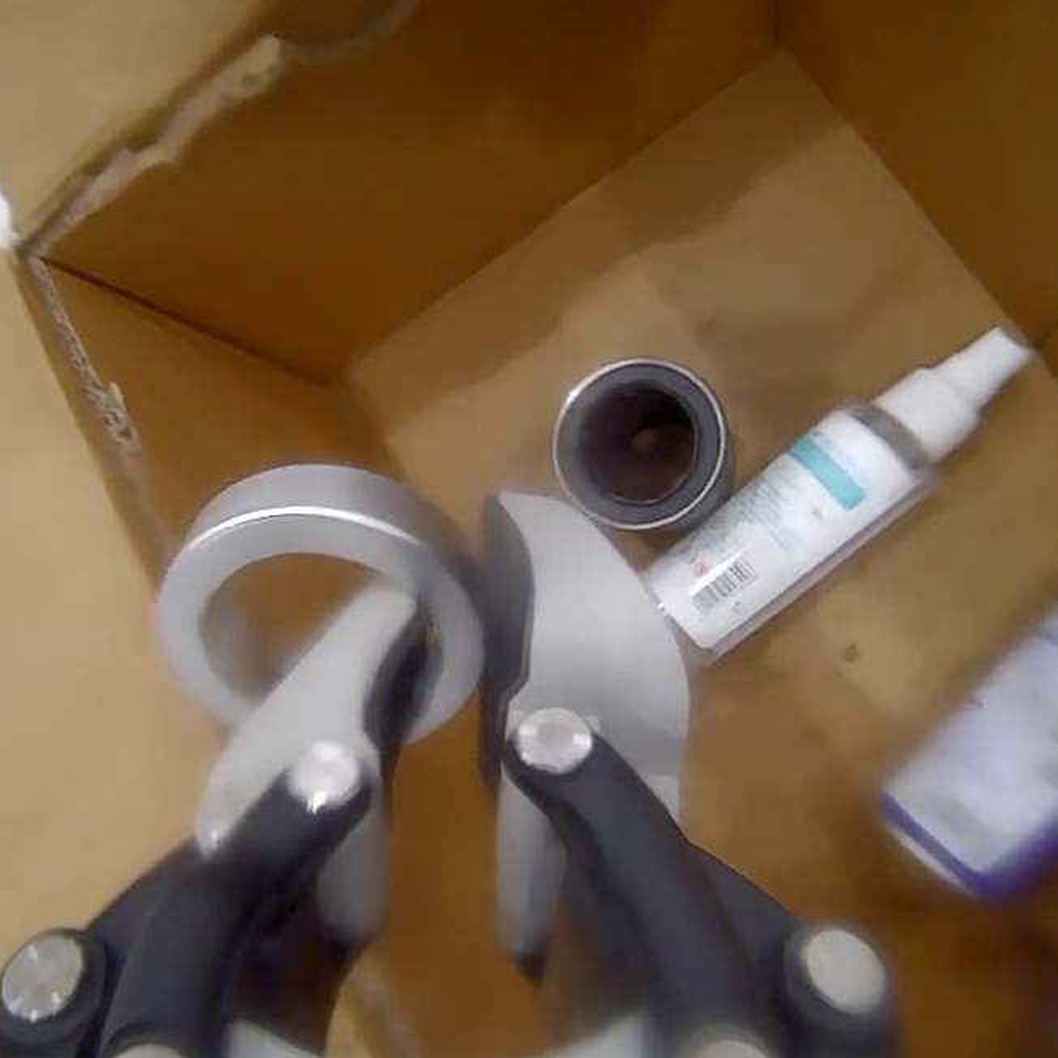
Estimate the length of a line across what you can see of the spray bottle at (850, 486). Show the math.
Physical size ≈ 3.9 cm
Endpoints: (807, 432), (884, 529)
Size in the image = √((884 − 807)² + (529 − 432)²) = 124 px
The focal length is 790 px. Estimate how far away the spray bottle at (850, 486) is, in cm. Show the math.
Distance from the camera = focal length × physical size / size in the image = 790 × 3.9 / 124 = 24.8 cm
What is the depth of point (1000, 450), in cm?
25.2
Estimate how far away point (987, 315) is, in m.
0.252
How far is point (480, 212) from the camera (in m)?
0.287
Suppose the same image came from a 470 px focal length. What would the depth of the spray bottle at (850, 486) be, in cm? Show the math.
Distance from the camera = focal length × physical size / size in the image = 470 × 3.9 / 124 = 14.8 cm
